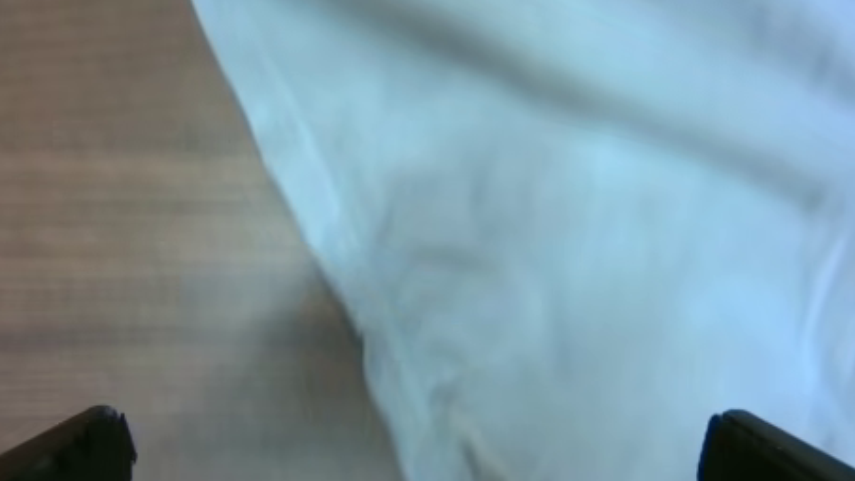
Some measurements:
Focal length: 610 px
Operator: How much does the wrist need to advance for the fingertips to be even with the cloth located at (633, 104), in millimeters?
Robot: 215 millimetres
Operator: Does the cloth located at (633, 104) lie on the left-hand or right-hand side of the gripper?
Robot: Right
